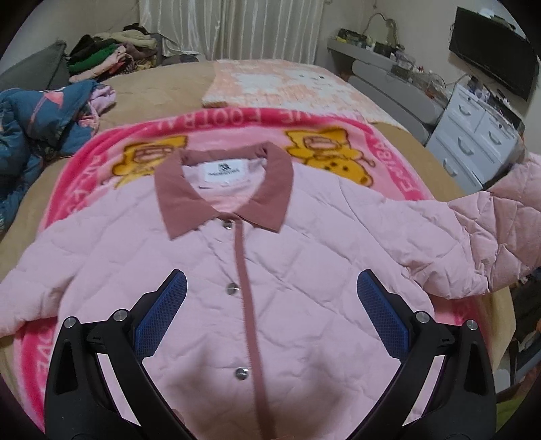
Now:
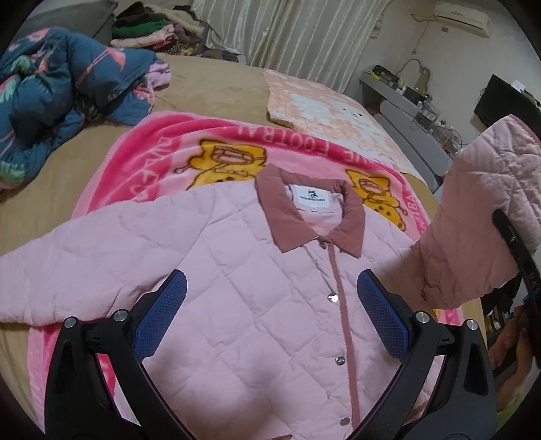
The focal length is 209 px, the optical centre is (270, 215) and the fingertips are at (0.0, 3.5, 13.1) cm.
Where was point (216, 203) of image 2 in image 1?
[117, 203]
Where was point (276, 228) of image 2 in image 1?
[166, 215]
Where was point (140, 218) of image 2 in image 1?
[62, 232]
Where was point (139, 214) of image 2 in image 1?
[61, 229]
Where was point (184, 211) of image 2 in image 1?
[92, 218]
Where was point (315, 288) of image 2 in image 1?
[207, 278]
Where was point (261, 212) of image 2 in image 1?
[155, 201]
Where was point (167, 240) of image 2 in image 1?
[76, 246]
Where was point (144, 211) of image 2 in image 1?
[64, 226]
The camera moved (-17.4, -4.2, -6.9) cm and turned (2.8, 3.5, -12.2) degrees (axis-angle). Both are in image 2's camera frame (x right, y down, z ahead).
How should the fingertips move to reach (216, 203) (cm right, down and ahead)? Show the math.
Same point in image 1: (117, 203)
Lens distortion: too large to triangulate
Depth ≈ 33.4 cm
Right of the camera ≈ -8.9 cm
Down from the camera ≈ -1.9 cm
Offset = (right, down, depth) - fingertips = (-8.9, -1.9, 33.4) - (0.0, 3.5, 13.1) = (-8.9, -5.4, 20.3) cm
Is that point where the fingertips would close? no
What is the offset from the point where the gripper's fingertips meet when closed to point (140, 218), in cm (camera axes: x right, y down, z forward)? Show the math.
Same point in image 1: (62, 232)
Lens distortion: too large to triangulate
Depth ≈ 26.5 cm
Right of the camera ≈ -19.1 cm
Down from the camera ≈ 0.4 cm
Offset = (right, down, depth) - fingertips = (-19.1, 0.4, 26.5) - (0.0, 3.5, 13.1) = (-19.1, -3.1, 13.4) cm
Is that point where the fingertips would close? no
